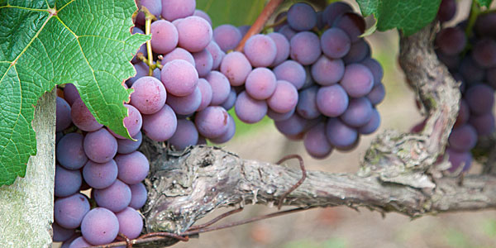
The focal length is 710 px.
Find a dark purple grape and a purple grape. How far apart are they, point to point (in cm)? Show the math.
Dark purple grape: pixel (100, 226), depth ~ 32.8 cm
Purple grape: pixel (148, 95), depth ~ 31.5 cm
Gap in the image plane ~ 6.5 cm
Depth gap = 32.8 - 31.5 = 1.3 cm
Total distance = sqrt(gap in the image plane**2 + depth gap**2) = sqrt(6.5**2 + 1.3**2) = 6.6 cm
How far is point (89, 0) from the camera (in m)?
0.305
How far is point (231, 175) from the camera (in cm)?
36.3
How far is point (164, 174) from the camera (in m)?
0.362
